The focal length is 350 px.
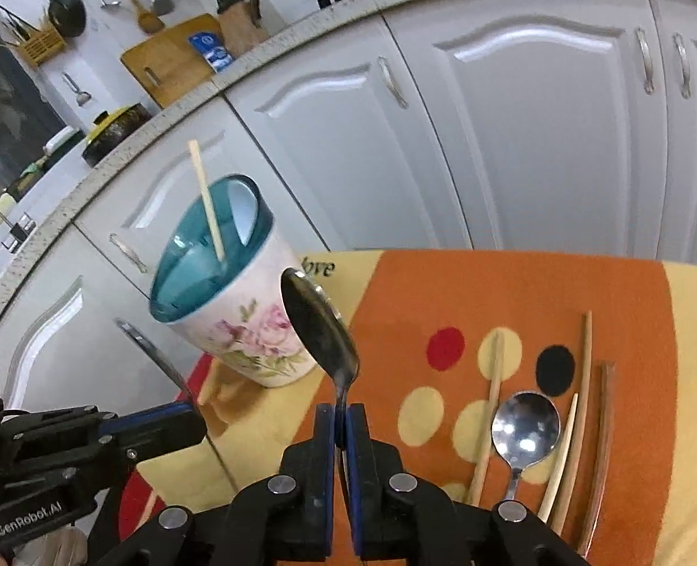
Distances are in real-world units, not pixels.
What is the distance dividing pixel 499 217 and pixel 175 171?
0.695 m

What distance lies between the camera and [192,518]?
0.183 feet

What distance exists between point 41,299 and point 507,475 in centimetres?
70.3

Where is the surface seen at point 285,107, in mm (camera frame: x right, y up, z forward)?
(-135, 397, 705)

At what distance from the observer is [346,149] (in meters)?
0.737

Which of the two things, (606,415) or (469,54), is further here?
(469,54)

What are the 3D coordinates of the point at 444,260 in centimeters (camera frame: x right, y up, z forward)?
(8.4, 2.1, 30.1)

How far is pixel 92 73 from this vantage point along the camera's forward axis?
828mm

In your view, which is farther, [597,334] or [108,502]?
[108,502]

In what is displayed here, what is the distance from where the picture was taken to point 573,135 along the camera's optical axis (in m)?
0.467

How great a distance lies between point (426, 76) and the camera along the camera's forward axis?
524mm

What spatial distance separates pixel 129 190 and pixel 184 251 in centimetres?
44.5

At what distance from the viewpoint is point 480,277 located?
0.269 m

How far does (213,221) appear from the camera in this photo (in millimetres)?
279

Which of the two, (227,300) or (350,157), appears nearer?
(227,300)

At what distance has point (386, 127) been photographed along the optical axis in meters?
0.650

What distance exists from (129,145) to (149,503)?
24.41 inches

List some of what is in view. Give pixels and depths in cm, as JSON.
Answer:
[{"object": "narrower spoon", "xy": [322, 332], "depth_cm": 11.1}, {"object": "wooden chopsticks", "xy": [582, 377], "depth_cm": 17.2}]
